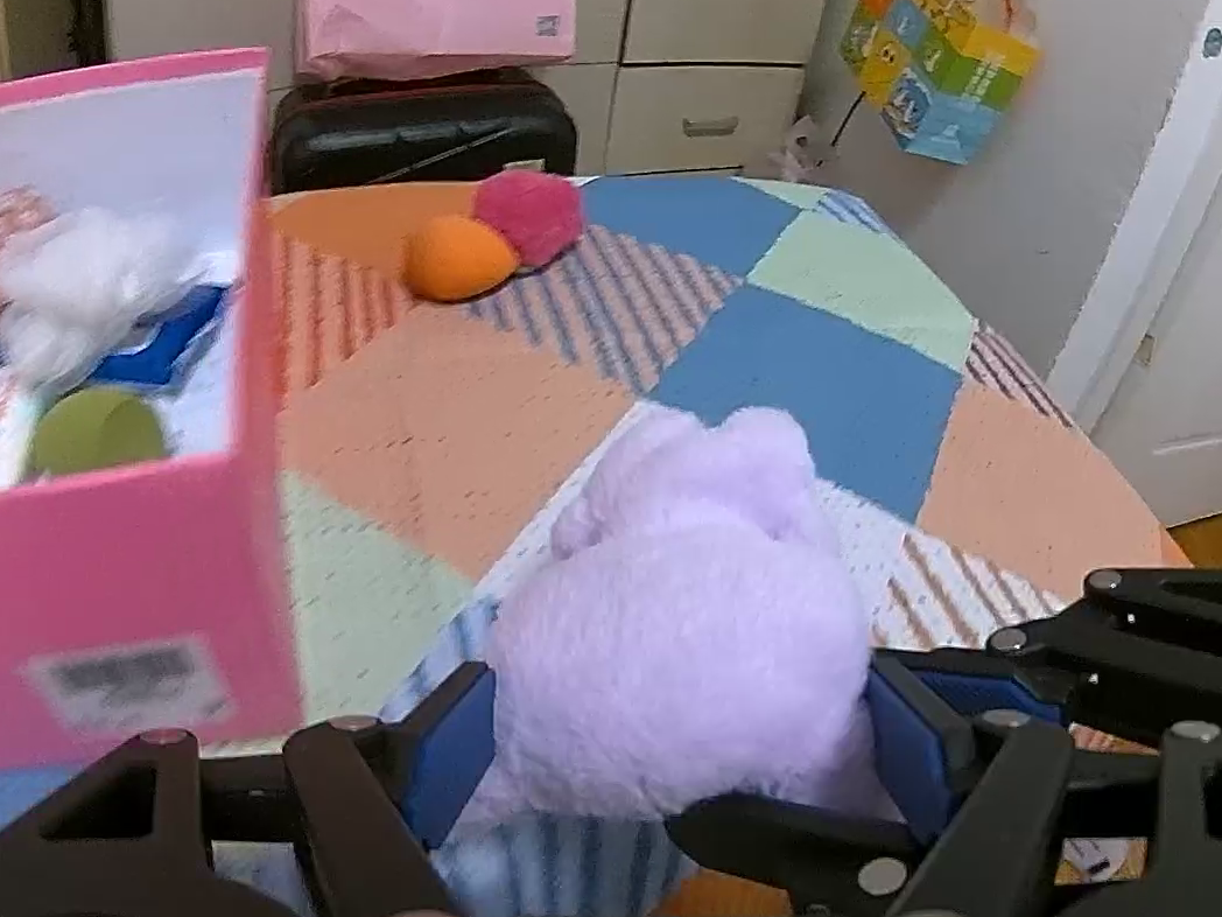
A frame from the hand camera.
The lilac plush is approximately 7 cm in width.
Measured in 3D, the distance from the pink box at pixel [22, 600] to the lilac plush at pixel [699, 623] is 15 cm.
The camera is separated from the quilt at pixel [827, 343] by 42 cm.
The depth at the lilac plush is 15 cm.
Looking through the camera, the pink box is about 15 cm away.
